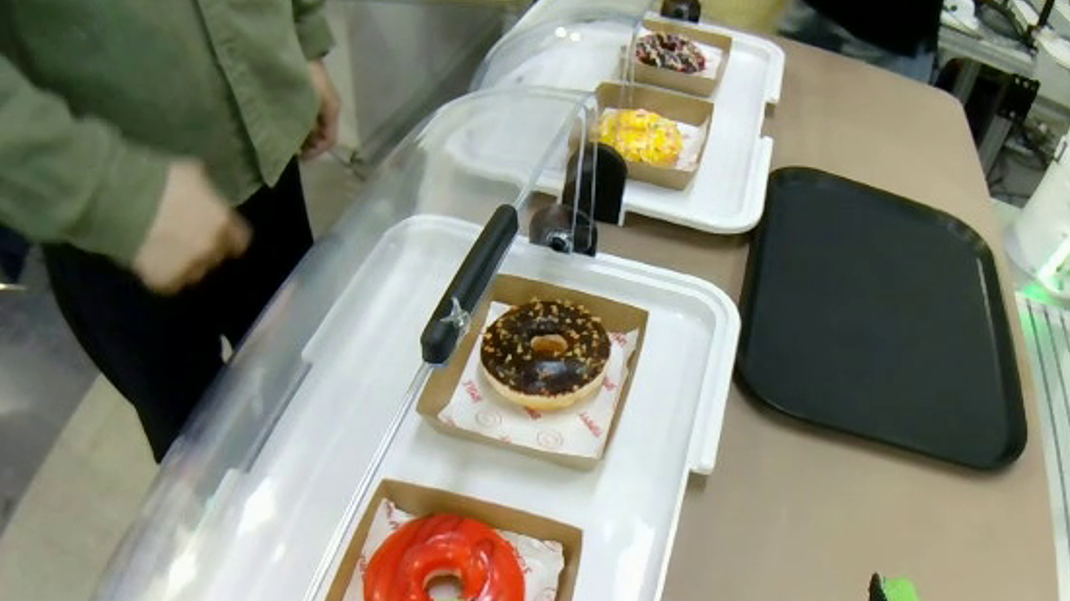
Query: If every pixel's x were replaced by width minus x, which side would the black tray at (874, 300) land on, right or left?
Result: left
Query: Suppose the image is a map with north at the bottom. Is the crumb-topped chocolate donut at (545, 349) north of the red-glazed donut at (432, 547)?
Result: no
